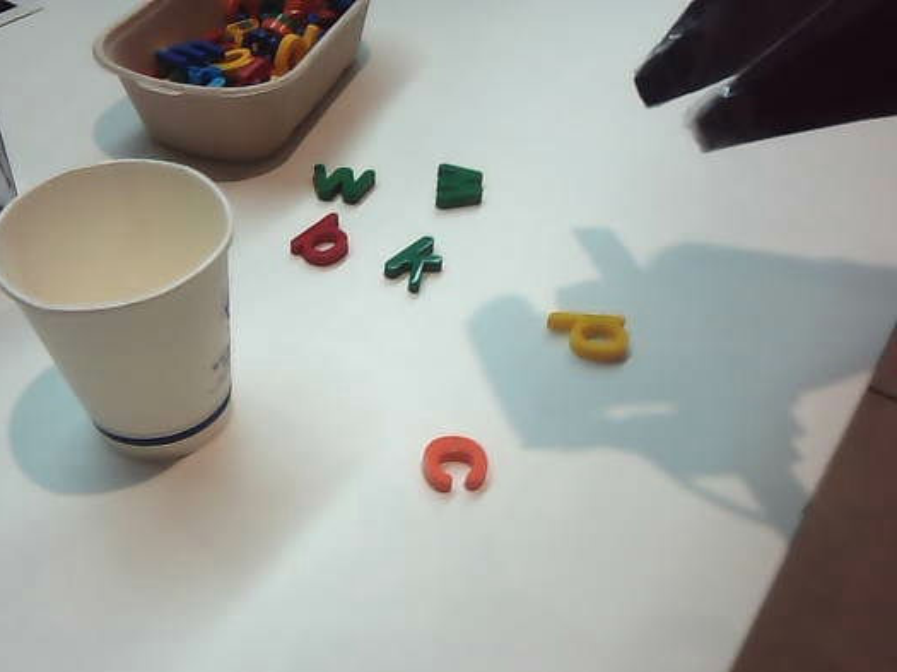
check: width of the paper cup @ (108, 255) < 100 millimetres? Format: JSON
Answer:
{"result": true}
